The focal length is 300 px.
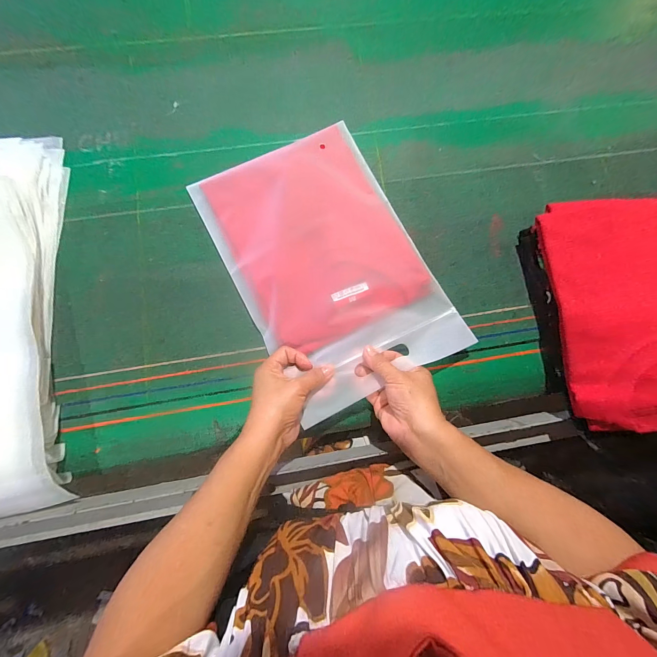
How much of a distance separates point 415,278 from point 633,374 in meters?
0.264

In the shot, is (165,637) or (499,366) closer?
(165,637)

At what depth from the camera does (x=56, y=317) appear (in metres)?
0.388

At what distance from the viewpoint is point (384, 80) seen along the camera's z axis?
1.556 feet

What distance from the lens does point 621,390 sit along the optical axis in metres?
0.337

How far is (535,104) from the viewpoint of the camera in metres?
0.478

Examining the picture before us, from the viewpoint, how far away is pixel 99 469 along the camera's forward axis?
0.372 m

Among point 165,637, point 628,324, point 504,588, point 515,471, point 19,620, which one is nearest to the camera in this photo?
point 504,588

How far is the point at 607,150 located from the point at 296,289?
515 millimetres

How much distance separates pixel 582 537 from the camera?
25.8 centimetres

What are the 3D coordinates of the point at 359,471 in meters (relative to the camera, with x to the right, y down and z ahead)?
(0.038, 0.176, 0.368)

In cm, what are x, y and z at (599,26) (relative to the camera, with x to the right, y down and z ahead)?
(47.1, -52.5, 52.1)

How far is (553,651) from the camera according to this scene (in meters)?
0.166

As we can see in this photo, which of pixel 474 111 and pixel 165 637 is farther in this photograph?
pixel 474 111

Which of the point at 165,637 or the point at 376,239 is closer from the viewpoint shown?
the point at 165,637

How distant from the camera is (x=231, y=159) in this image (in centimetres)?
44.1

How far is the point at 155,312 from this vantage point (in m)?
0.400

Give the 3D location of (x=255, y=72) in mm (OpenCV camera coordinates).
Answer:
(-113, -395, 462)

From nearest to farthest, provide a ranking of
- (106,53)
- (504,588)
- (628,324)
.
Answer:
(504,588), (628,324), (106,53)

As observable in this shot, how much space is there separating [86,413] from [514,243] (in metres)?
0.615

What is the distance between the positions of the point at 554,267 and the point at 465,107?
293 millimetres

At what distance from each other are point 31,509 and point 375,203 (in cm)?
54.5

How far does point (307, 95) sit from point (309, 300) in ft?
1.105
